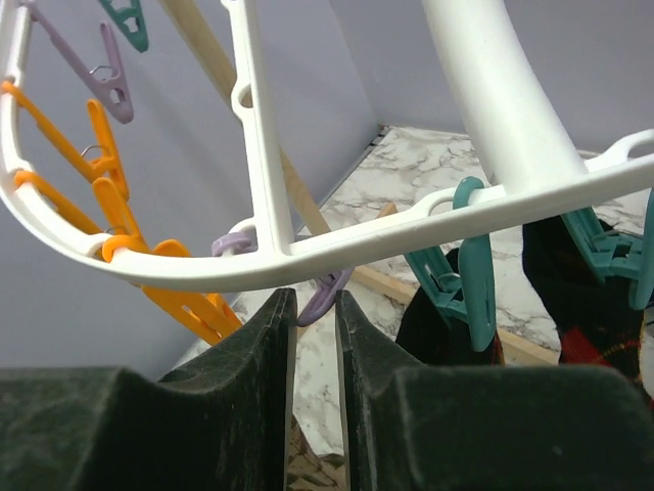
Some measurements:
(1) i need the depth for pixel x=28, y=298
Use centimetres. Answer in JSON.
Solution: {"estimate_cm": 52.0}
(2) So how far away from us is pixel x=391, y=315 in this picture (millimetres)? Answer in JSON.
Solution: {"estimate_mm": 555}
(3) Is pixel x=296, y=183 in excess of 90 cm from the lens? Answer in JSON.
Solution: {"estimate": false}
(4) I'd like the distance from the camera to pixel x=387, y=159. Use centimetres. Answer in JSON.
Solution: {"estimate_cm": 77.0}
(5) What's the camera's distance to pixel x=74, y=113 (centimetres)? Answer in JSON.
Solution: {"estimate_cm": 48.9}
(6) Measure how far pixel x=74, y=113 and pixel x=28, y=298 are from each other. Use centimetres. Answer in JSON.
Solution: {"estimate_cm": 24.8}
